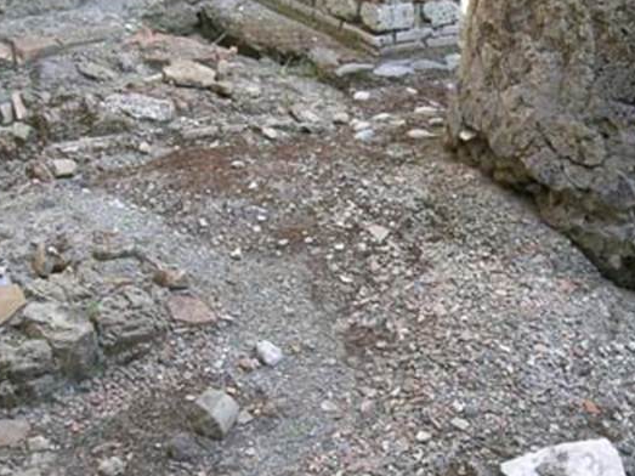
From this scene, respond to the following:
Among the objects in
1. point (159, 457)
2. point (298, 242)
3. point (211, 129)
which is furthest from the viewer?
point (211, 129)

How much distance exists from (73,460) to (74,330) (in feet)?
1.37

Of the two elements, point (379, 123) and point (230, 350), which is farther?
point (379, 123)

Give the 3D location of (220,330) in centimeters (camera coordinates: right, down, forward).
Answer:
(-29, 28, 310)

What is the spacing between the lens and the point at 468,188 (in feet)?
12.0

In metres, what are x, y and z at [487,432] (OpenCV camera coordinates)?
(0.46, 0.52, 2.72)

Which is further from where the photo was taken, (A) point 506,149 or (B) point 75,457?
(A) point 506,149

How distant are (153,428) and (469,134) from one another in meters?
1.68

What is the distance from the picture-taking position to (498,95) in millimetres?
3564

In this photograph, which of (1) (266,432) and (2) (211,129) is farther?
(2) (211,129)

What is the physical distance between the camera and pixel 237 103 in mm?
4617

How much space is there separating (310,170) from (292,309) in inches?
35.1

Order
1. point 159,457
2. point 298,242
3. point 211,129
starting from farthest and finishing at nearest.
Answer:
point 211,129, point 298,242, point 159,457

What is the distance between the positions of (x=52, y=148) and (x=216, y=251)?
108cm

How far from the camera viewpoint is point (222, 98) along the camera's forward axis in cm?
466

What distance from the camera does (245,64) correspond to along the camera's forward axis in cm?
506

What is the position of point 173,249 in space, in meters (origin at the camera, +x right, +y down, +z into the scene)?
(-0.47, 0.04, 3.44)

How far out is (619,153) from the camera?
3.22 meters

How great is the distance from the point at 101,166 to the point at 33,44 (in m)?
1.10

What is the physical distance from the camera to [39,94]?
456 cm

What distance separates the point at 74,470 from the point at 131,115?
2069mm

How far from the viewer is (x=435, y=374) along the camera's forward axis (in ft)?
9.49

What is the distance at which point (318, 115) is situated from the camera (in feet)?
15.0
